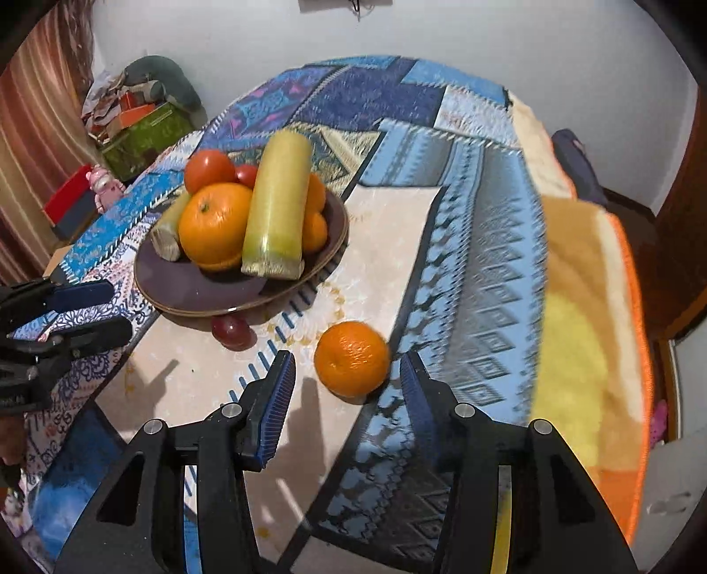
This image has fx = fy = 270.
The surface at (121, 402) lies at a distance from the surface at (477, 236) of about 0.269m.
The distance between the lens and the surface at (416, 125) is 0.301m.
In camera coordinates, the surface at (477, 236) has a depth of 0.163m.
The estimated depth of the surface at (297, 121) from the camera is 0.329m.
From where the picture was taken, the surface at (175, 126) is about 1.126m away.
A straight line from the surface at (175, 126) to the surface at (295, 98) would be 1.316m long.
The actual distance between the surface at (297, 121) and the surface at (279, 257) is close to 0.289m.
